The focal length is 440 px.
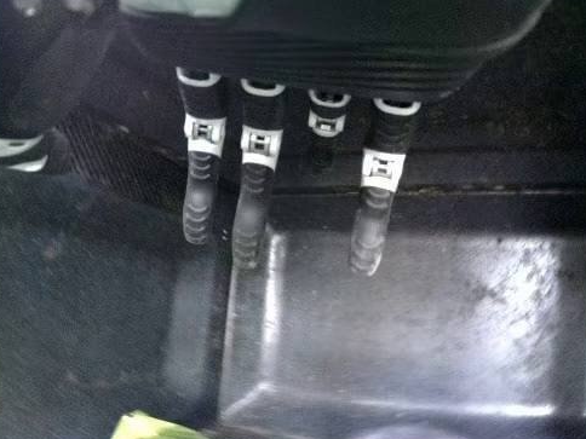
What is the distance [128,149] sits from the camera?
0.770 ft

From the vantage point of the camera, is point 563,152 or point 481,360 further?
point 481,360

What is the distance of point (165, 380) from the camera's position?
0.273 meters

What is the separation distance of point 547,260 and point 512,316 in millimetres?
46

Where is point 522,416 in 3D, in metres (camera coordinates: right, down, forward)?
(0.155, 0.138, 0.263)

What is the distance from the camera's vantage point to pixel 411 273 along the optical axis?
31.8 centimetres

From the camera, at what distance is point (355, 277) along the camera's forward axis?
33.3cm

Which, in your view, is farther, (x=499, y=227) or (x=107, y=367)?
(x=499, y=227)

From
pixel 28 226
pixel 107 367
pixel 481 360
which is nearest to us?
pixel 28 226

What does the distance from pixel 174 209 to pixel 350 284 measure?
142 millimetres

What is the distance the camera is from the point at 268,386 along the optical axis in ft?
1.087

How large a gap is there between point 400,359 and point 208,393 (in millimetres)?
140

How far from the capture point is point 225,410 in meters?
0.312

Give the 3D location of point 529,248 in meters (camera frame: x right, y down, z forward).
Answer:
(0.166, 0.023, 0.286)

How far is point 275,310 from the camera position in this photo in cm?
34.7

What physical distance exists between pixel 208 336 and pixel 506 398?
0.708 ft

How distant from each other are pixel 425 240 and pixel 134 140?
21.0cm

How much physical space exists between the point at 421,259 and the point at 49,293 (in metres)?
0.244

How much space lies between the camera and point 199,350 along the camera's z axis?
306 millimetres

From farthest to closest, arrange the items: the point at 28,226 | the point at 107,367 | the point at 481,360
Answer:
the point at 481,360
the point at 107,367
the point at 28,226

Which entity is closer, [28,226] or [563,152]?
[28,226]

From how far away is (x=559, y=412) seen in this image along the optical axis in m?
0.253

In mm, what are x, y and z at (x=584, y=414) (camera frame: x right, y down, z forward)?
(195, 136, 244)
